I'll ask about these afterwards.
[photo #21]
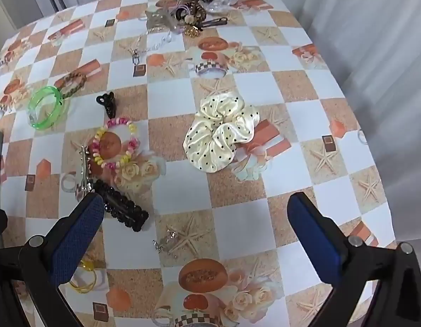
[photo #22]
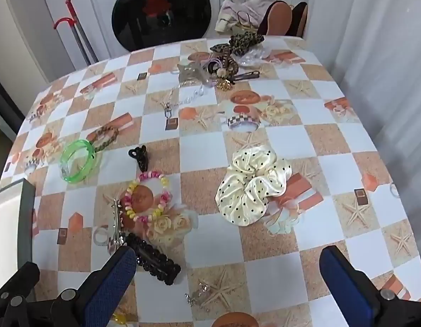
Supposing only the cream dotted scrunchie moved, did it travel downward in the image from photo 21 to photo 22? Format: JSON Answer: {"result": "yes"}
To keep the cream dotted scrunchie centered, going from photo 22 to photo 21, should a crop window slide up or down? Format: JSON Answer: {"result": "up"}
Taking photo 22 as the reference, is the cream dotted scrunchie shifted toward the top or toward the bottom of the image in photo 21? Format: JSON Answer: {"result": "toward the top"}
